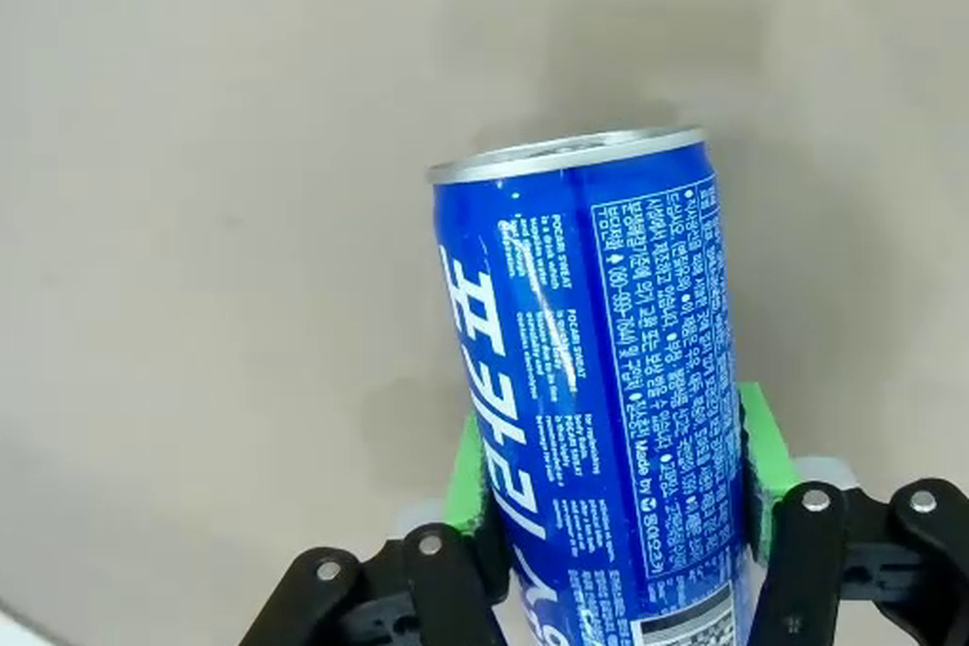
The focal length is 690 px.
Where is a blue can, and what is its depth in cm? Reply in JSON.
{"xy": [582, 244], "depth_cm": 9.7}
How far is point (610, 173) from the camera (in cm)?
9.7
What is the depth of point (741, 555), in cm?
11.9
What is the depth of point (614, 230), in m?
0.098
